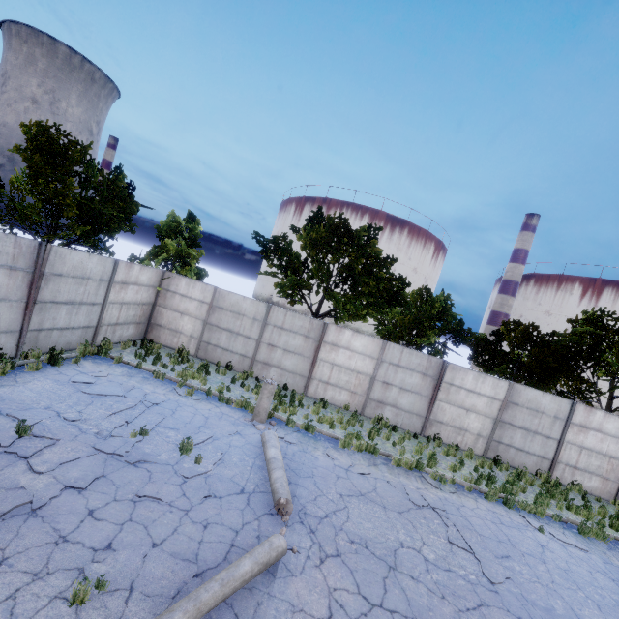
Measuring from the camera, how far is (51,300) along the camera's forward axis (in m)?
10.2

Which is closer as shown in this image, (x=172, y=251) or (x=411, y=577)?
(x=411, y=577)

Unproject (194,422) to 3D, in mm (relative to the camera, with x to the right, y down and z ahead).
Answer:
(-3428, 3370, 9258)

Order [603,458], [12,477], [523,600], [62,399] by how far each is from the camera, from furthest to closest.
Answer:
[603,458]
[62,399]
[523,600]
[12,477]

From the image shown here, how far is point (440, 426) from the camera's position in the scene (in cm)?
1438

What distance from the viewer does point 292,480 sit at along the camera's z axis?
7.91 m

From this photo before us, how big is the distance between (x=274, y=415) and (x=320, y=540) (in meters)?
5.49

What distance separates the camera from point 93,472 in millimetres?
6043

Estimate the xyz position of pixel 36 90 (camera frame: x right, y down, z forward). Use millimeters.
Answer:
(-63287, -50741, 71688)

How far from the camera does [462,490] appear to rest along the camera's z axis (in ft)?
33.8

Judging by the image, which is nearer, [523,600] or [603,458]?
[523,600]

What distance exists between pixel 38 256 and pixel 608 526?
2122 centimetres

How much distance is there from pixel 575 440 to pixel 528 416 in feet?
7.31

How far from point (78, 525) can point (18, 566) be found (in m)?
0.84

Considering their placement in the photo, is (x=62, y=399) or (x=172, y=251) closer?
(x=62, y=399)

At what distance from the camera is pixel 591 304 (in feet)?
247

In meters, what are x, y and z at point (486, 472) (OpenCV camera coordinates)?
(7.23, 6.64, 12.60)

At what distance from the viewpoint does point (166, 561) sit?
472cm

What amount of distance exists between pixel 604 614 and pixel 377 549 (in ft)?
16.8

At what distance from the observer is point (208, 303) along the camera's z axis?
1558cm

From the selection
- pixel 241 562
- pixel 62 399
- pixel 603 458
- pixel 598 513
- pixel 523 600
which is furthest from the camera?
pixel 603 458

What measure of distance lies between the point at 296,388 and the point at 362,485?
6829 millimetres

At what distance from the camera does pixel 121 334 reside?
14094mm
